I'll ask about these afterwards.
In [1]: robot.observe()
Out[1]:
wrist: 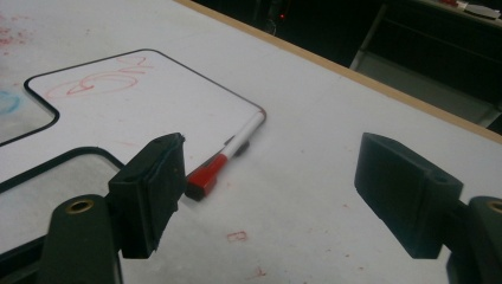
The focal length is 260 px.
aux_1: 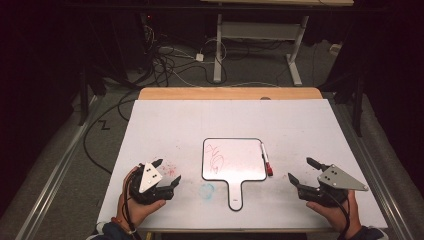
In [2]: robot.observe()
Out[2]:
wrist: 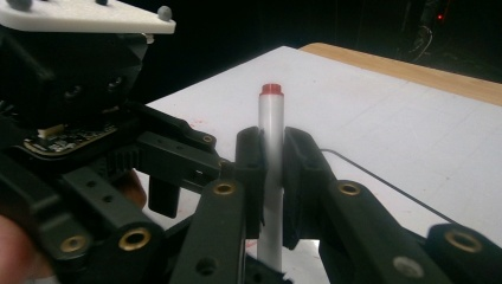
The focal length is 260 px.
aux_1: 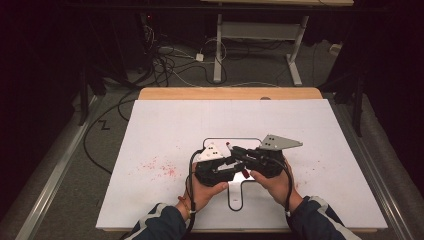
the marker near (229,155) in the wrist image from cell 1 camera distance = 9.1 inches
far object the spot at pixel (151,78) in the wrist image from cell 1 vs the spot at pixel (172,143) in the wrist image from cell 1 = The spot at pixel (151,78) in the wrist image from cell 1
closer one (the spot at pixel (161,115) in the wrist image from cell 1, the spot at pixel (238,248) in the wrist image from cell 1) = The spot at pixel (238,248) in the wrist image from cell 1
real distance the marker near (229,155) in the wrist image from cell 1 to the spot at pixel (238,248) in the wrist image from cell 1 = 3.3 inches
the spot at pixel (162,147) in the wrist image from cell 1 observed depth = 3.4 inches
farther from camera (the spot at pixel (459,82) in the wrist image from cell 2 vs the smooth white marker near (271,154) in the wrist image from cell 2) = The spot at pixel (459,82) in the wrist image from cell 2
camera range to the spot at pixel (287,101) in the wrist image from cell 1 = 13.1 inches
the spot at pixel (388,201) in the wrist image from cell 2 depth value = 8.8 inches
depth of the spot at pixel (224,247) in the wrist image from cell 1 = 6.7 inches
